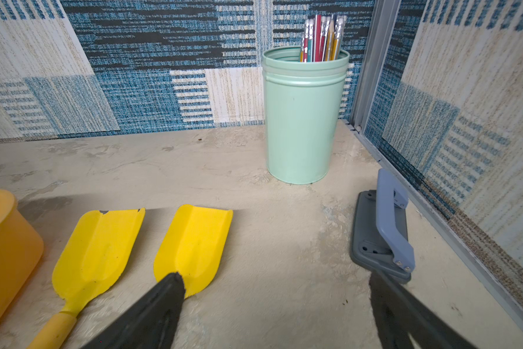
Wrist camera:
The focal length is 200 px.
Sorting the yellow handle and the shovel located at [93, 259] by pixel row counted from the top, smallest first, which ends up first in the list: the shovel or the yellow handle?
Answer:
the shovel
Which way does the shovel travel if it's shoved outward, away from the photo's middle, right or left?
Answer:
left
Viewing the camera frame correctly, on which side of the gripper is the shovel, left or right?
Answer:
left
Sideways bump of the yellow handle with the gripper: leading edge is left or right, camera view?
Answer:
left
With scissors working up from the picture's bottom, which of the shovel or the yellow handle do they reach first?
Answer:
the yellow handle
If the gripper must avoid moving toward the yellow handle, should it shift right or left in the camera image?
Answer:
right
